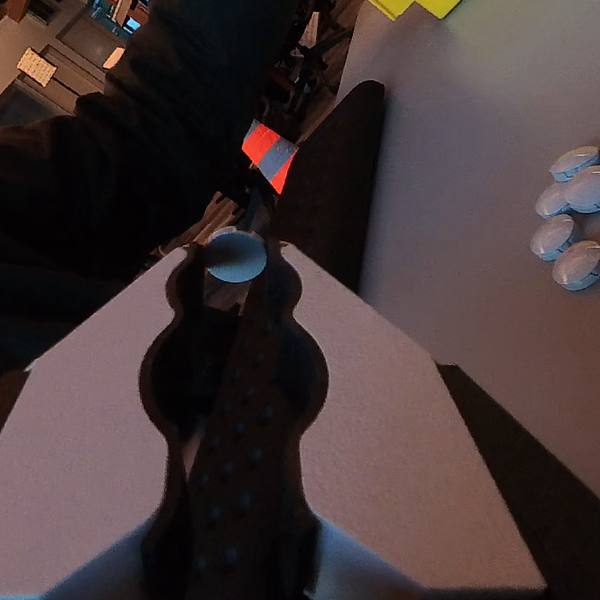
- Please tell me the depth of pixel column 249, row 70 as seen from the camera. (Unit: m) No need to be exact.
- around 0.50 metres
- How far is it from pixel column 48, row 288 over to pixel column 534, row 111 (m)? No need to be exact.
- around 0.30 metres
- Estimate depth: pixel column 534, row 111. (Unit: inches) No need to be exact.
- around 11 inches
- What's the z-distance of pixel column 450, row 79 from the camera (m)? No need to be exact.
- around 0.37 metres
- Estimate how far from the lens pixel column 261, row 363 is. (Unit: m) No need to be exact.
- around 0.31 metres
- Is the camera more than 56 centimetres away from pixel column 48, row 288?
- no
